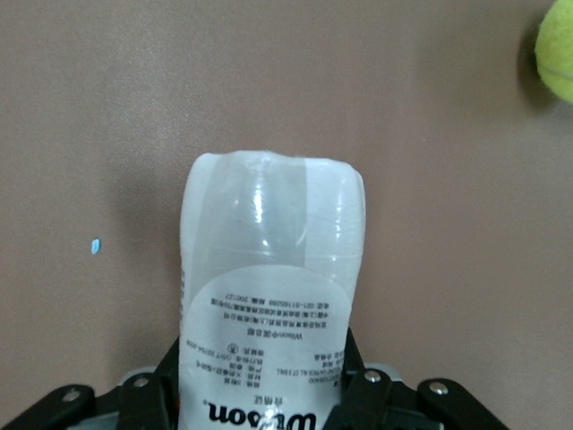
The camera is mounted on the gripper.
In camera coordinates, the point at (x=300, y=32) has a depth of 173 millimeters.
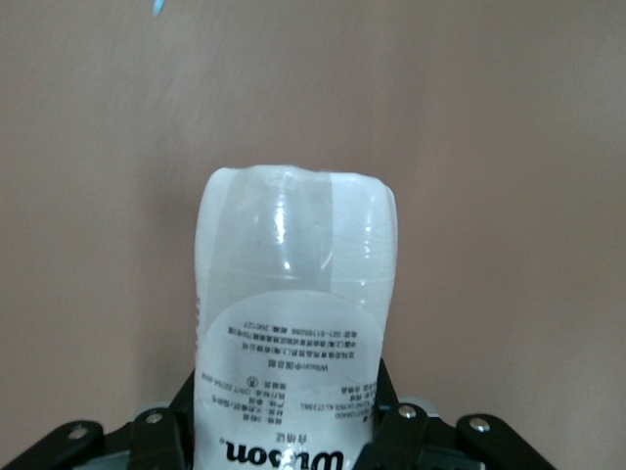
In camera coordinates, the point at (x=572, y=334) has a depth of 244 millimeters.
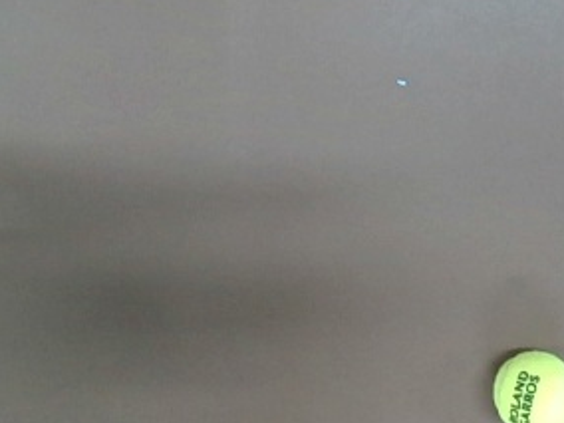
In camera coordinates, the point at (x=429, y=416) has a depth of 666 millimeters.
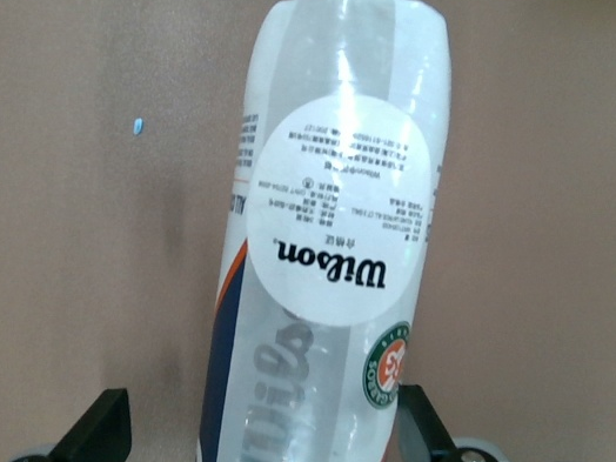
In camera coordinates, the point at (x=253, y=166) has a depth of 147 millimeters.
